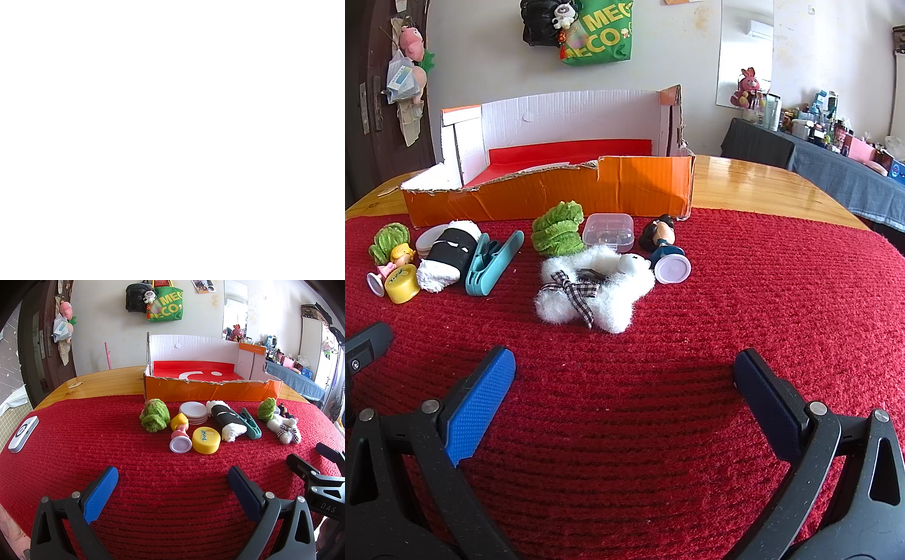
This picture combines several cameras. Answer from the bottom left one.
### Can you estimate how wide the green yarn ball at <154, 418> actually is?
Probably around 0.033 m.

### Which lies at a shorter distance from the camera: the orange box at <207, 392> or the green yarn ball at <154, 418>?
Going with the green yarn ball.

### what's the real distance the green yarn ball at <154, 418> to the orange box at <207, 392>
That's roughly 0.100 m.

